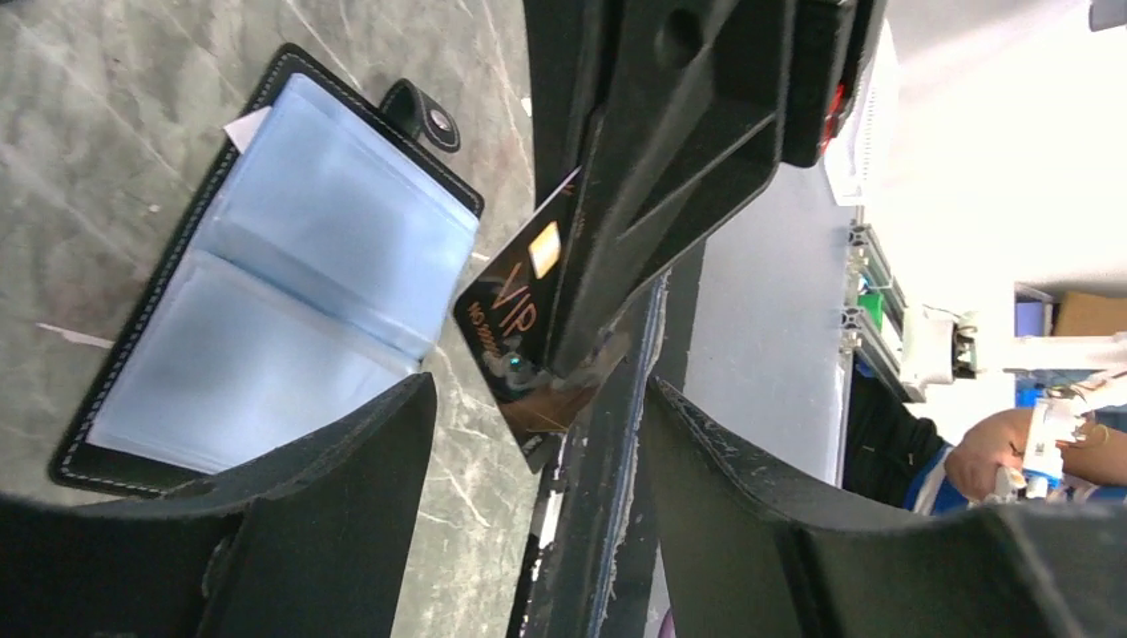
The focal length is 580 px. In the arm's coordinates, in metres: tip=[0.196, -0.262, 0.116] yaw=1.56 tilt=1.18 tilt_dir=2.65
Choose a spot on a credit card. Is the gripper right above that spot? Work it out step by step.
Credit card: pixel (512, 319)
Going straight down, the gripper lands at: (538, 389)
Error right in the picture ≈ -0.024 m
Error up in the picture ≈ 0.017 m
Picture right, in the arm's axes = (cos(yaw), sin(yaw)) = (cos(1.56), sin(1.56)) = (0.011, 1.000)
Picture up, in the arm's axes = (-sin(yaw), cos(yaw)) = (-1.000, 0.011)
Move = error right * picture right + error up * picture up = -0.024 * (0.011, 1.000) + 0.017 * (-1.000, 0.011) = (-0.017, -0.024) m
Target = tip + move = (0.196, -0.262) + (-0.017, -0.024) = (0.179, -0.286) m
Distance to move = sqrt((-0.017)^2 + (-0.024)^2) = 0.029 m
Lined up (within 0.02 m)? 0.029 >= 0.02, so no
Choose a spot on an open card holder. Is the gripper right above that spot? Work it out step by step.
Open card holder: pixel (273, 286)
Going straight down, the gripper lands at: (538, 389)
Error right in the picture ≈ -0.031 m
Error up in the picture ≈ 0.033 m
Picture right, in the arm's axes = (cos(yaw), sin(yaw)) = (cos(1.56), sin(1.56)) = (0.011, 1.000)
Picture up, in the arm's axes = (-sin(yaw), cos(yaw)) = (-1.000, 0.011)
Move = error right * picture right + error up * picture up = -0.031 * (0.011, 1.000) + 0.033 * (-1.000, 0.011) = (-0.033, -0.031) m
Target = tip + move = (0.196, -0.262) + (-0.033, -0.031) = (0.163, -0.293) m
Distance to move = sqrt((-0.033)^2 + (-0.031)^2) = 0.045 m
Lined up (within 0.02 m)? 0.045 >= 0.02, so no
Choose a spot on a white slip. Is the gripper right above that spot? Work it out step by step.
White slip: pixel (246, 129)
Going straight down, the gripper lands at: (538, 389)
Error right in the picture ≈ -0.041 m
Error up in the picture ≈ 0.086 m
Picture right, in the arm's axes = (cos(yaw), sin(yaw)) = (cos(1.56), sin(1.56)) = (0.011, 1.000)
Picture up, in the arm's axes = (-sin(yaw), cos(yaw)) = (-1.000, 0.011)
Move = error right * picture right + error up * picture up = -0.041 * (0.011, 1.000) + 0.086 * (-1.000, 0.011) = (-0.086, -0.040) m
Target = tip + move = (0.196, -0.262) + (-0.086, -0.040) = (0.110, -0.302) m
Distance to move = sqrt((-0.086)^2 + (-0.040)^2) = 0.095 m
Lined up (within 0.02 m)? 0.095 >= 0.02, so no
